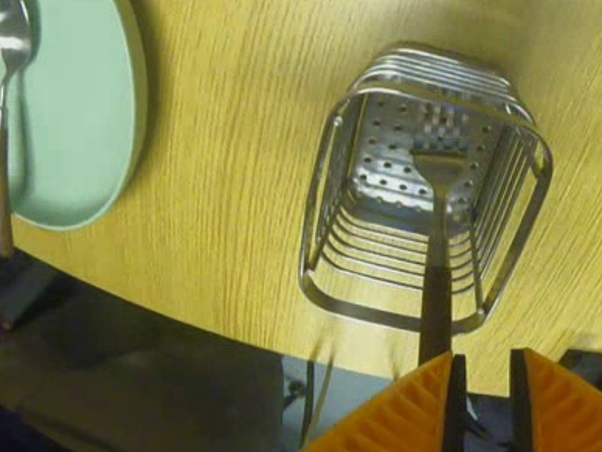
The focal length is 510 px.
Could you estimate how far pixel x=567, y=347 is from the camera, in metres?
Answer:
Approx. 0.325 m.
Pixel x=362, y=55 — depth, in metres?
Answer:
Approx. 0.244 m.
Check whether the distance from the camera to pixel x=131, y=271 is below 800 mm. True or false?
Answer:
True.
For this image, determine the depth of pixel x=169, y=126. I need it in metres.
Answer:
Approx. 0.299 m.
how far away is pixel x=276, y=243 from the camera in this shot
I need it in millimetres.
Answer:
Approx. 328 mm.
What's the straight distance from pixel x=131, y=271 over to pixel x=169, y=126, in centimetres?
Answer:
Approx. 14.4 cm.
